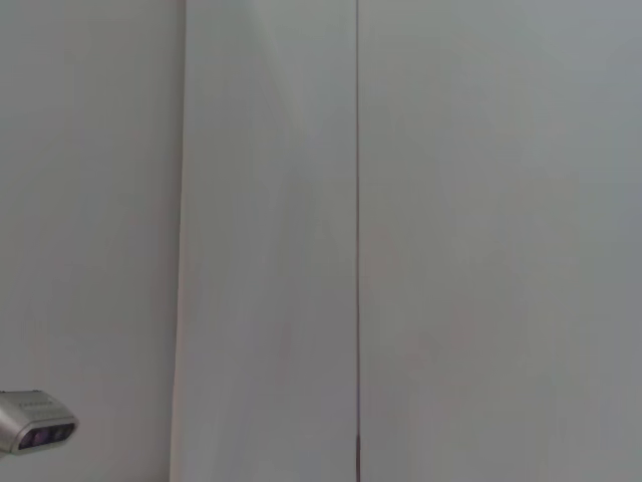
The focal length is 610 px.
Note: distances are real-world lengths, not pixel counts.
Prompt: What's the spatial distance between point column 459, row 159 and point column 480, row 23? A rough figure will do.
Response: ~14 cm

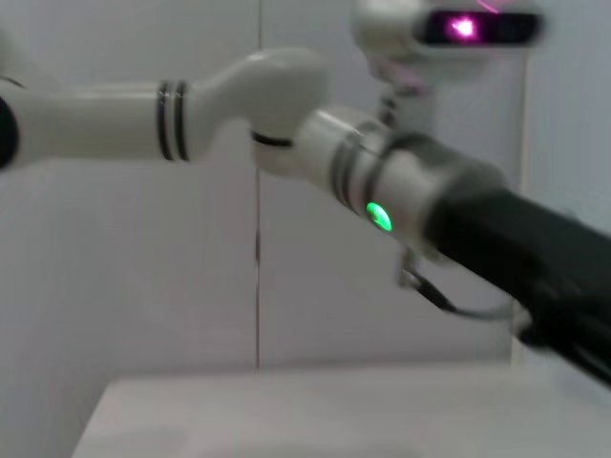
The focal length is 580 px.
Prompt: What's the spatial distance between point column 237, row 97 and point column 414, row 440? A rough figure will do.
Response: ~38 cm

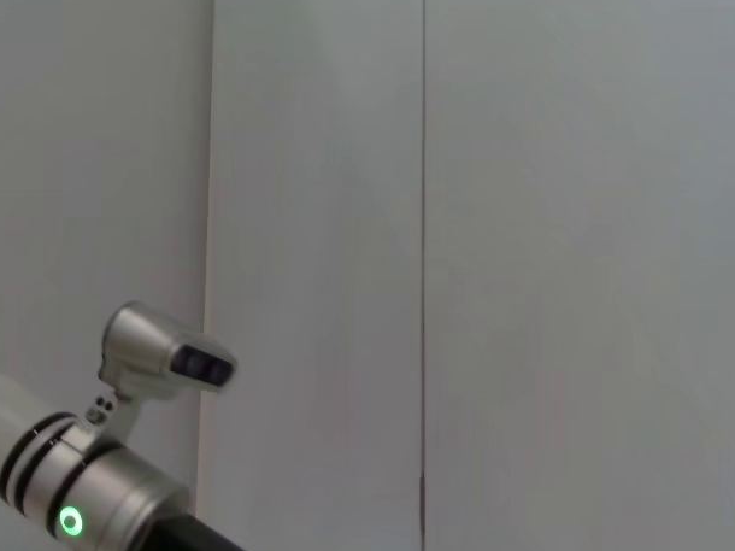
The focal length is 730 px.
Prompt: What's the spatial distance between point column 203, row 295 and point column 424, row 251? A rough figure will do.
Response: ~37 cm

